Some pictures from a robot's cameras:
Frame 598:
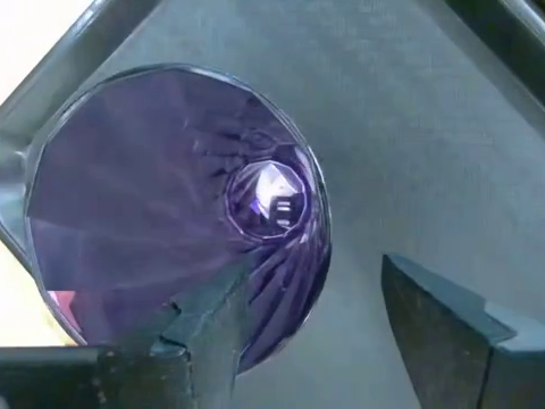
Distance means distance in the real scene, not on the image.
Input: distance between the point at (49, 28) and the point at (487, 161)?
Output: about 33.0 cm
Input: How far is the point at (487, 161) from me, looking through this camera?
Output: about 23.5 cm
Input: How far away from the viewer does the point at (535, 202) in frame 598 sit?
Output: about 23.2 cm
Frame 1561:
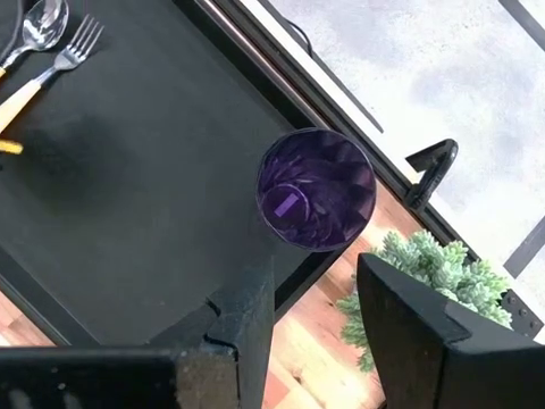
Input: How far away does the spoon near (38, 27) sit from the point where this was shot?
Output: about 41.1 cm
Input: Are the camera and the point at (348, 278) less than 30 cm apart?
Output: nope
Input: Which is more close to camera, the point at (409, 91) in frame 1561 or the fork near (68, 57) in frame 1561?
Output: the fork near (68, 57) in frame 1561
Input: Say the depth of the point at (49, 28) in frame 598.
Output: about 28.2 cm
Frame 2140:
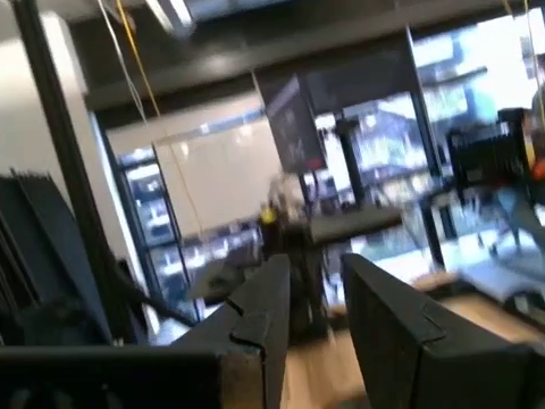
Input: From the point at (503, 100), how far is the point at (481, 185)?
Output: about 166.3 cm
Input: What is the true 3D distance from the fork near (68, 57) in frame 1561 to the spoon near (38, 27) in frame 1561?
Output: about 4.5 cm
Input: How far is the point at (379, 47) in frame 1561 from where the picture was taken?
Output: about 138.1 cm
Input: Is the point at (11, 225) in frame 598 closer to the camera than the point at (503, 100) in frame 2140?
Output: yep
